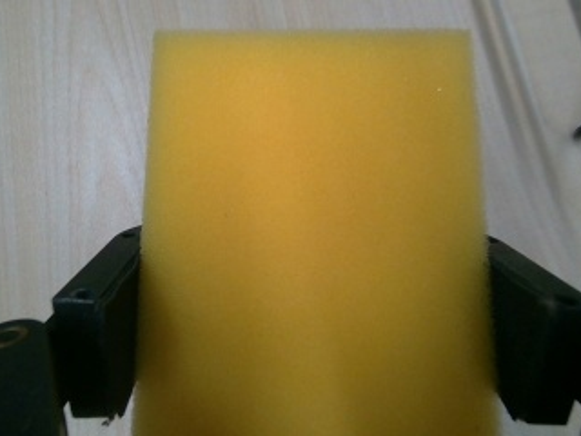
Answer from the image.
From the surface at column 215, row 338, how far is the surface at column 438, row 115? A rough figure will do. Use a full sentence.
distance from the surface at column 215, row 338 to the surface at column 438, row 115 is roughly 6 centimeters
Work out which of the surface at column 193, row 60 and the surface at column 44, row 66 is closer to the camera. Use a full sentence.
Comparing how far the surface at column 193, row 60 and the surface at column 44, row 66 are from the camera, the nearer is the surface at column 193, row 60.
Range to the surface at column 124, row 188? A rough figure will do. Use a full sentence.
The picture puts the surface at column 124, row 188 at a depth of 14 centimeters.
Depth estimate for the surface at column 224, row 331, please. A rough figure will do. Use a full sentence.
In camera coordinates, the surface at column 224, row 331 has a depth of 7 centimeters.
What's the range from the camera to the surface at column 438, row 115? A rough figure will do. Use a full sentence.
Seen from the camera, the surface at column 438, row 115 lies at a depth of 7 centimeters.
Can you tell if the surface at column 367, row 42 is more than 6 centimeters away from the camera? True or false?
true
